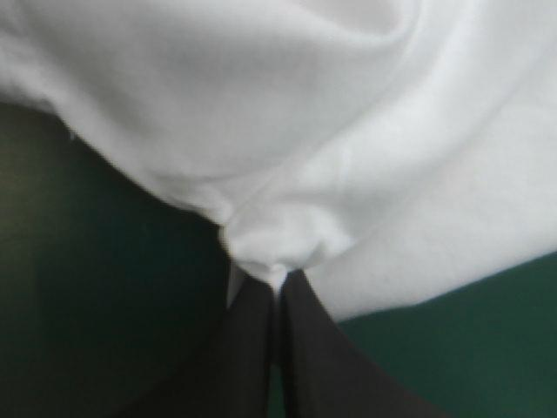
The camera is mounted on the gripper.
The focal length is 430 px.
Guess how far the point at (506, 328) is from the lens. Give it in metres. Answer in JSON.
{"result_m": 0.144}
How far does the camera sit from the point at (525, 100)? Give it in metres. Answer in JSON.
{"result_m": 0.133}
I'd like to know the distance between the point at (53, 93) and the point at (506, 328). Give it in metres. Answer in JSON.
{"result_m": 0.153}
